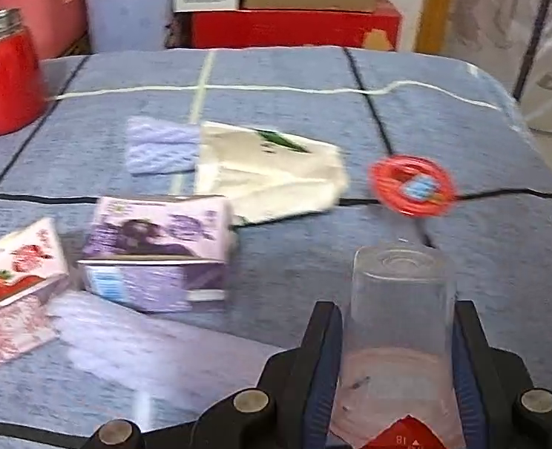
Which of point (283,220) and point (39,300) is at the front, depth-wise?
That's point (39,300).
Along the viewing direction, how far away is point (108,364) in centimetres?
Depth: 19.1 cm.
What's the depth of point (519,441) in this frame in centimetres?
It's roughly 6.6 cm from the lens.
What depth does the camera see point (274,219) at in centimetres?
I'd estimate 28.3 cm.
